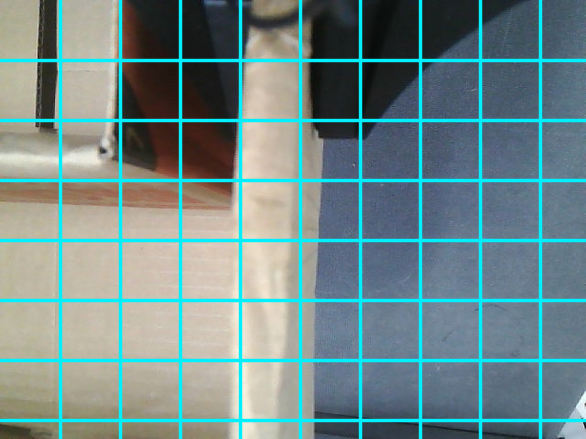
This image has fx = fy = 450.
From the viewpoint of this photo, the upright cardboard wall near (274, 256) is 8 centimeters away.
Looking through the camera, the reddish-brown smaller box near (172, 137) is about 12 centimeters away.
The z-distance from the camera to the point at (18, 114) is 27 centimeters.
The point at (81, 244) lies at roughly 28 centimeters from the camera.
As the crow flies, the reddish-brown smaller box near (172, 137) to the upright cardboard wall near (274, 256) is 6 centimeters.
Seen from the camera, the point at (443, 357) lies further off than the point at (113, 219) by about 41 centimeters.
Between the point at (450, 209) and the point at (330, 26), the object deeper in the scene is the point at (450, 209).
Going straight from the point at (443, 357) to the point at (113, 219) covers 56 centimeters.
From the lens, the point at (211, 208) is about 26 centimeters away.
